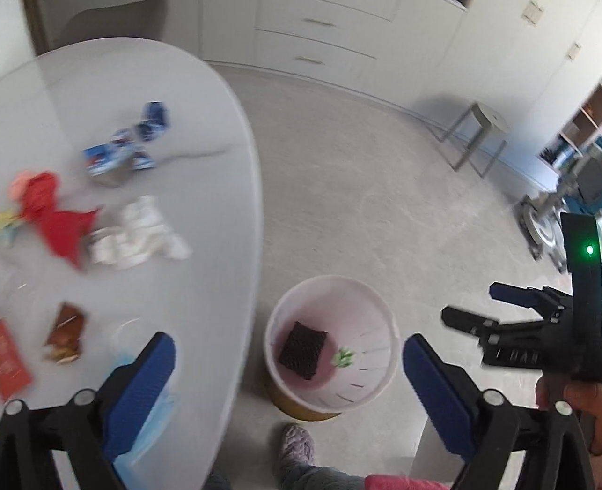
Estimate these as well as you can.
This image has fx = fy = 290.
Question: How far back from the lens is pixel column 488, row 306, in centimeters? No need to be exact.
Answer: 122 cm

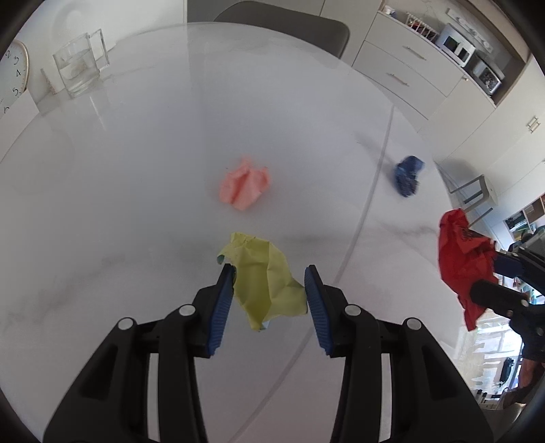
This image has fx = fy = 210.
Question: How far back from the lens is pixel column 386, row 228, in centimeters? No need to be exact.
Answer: 21 cm

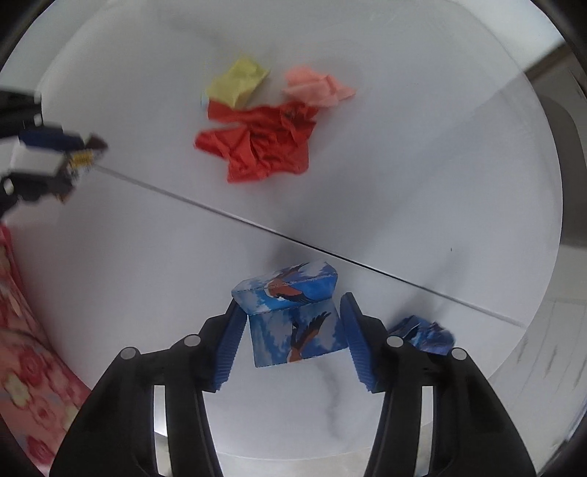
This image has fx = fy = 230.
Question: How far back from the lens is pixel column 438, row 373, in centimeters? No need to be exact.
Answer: 6 cm

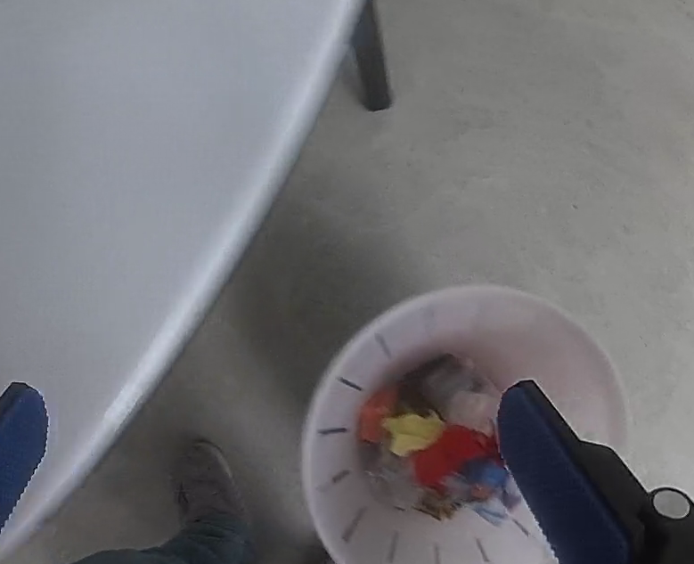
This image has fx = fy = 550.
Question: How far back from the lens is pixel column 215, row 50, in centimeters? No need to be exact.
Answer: 21 cm

